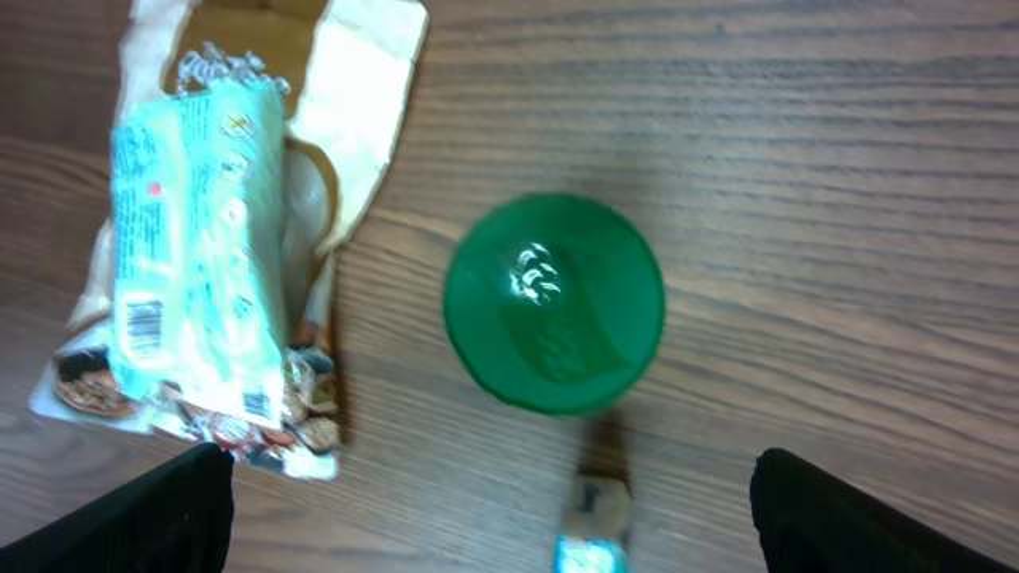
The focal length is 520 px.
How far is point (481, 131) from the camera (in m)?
0.23
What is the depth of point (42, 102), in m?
0.28
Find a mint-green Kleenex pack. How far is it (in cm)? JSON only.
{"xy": [199, 315], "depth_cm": 19.6}
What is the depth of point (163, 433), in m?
0.28
